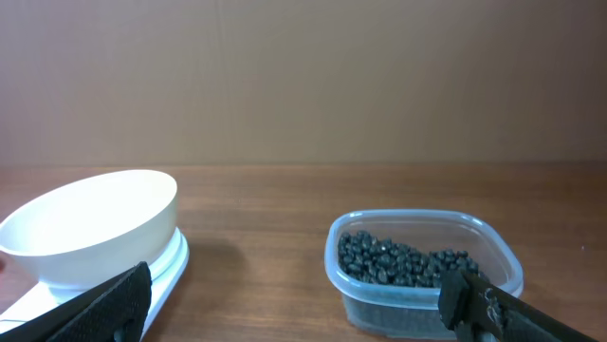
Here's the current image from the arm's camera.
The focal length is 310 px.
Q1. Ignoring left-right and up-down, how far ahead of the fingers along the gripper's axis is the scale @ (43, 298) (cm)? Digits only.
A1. 15.8

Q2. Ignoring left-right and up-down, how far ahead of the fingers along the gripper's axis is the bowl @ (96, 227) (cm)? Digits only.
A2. 23.2

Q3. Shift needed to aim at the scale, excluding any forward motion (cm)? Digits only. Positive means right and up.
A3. -26.8, -18.1

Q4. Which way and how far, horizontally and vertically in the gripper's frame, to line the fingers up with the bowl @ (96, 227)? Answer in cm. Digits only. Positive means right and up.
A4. -24.8, -14.4

